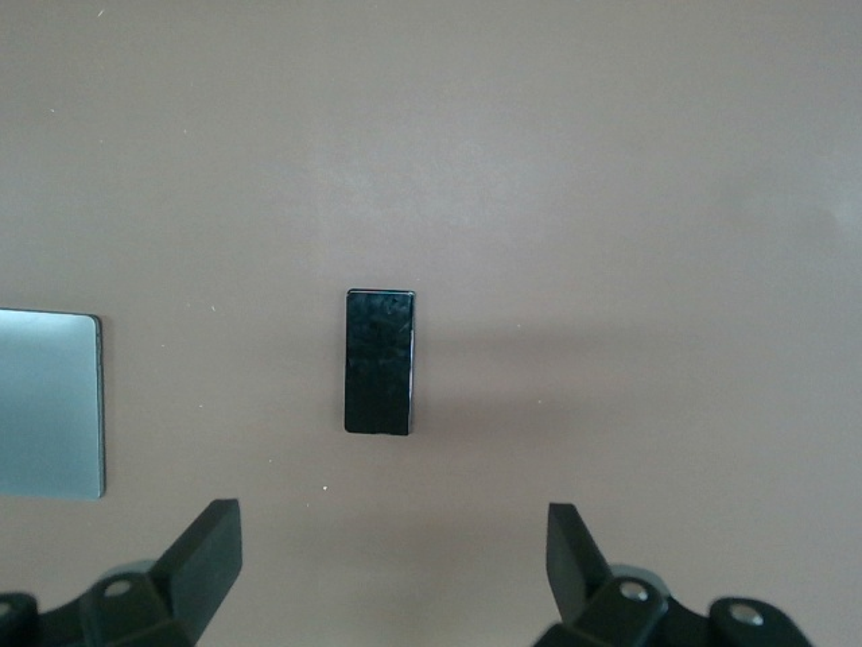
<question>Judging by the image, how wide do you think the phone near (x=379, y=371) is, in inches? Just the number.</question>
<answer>2.8</answer>
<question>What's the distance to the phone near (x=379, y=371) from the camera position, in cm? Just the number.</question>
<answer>55.7</answer>
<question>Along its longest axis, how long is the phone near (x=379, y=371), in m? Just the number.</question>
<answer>0.155</answer>
